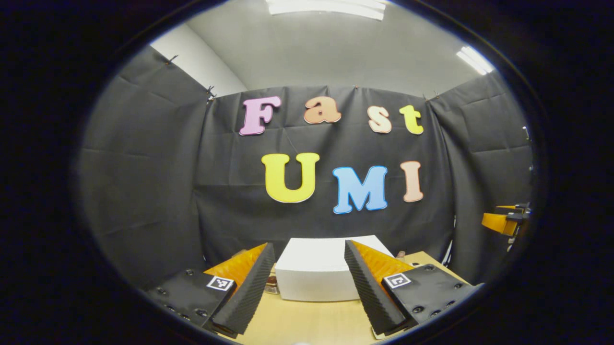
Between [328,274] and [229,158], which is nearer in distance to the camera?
[328,274]

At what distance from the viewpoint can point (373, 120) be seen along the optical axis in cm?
98.5

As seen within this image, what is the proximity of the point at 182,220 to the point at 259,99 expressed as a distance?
43.66 inches

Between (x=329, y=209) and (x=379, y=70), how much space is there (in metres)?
2.172

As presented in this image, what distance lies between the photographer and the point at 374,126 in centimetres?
97.5

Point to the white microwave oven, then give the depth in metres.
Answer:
(312, 280), 0.400 metres

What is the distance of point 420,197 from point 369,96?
3.234 feet

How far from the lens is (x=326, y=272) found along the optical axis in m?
0.398

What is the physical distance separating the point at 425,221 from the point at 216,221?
1426mm

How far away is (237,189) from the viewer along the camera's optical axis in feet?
2.775

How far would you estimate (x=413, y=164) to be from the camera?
3.004 ft

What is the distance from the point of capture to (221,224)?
0.800 meters

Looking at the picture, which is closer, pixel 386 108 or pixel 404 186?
pixel 404 186

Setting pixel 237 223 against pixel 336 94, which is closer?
pixel 237 223

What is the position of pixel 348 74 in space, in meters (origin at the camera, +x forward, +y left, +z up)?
(1.680, -0.600, 1.647)

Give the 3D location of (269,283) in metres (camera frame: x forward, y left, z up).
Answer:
(0.497, 0.163, -0.540)

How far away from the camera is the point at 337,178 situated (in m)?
0.916

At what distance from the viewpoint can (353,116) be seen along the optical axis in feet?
3.244
